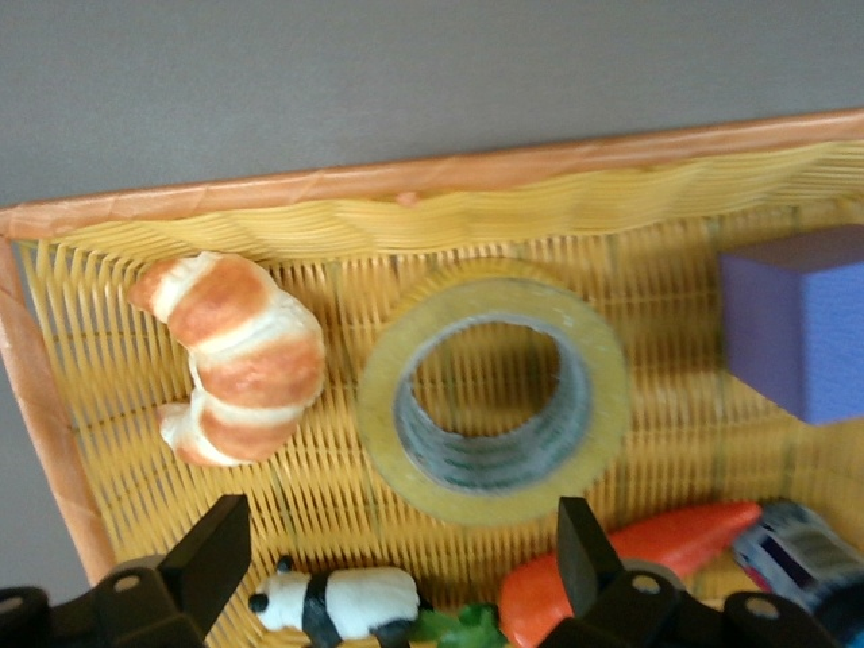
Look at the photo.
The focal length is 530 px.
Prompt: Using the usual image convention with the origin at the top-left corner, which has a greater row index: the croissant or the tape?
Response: the tape

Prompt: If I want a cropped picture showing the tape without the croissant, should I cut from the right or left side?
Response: left

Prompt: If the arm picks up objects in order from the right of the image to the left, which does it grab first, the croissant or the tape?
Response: the tape

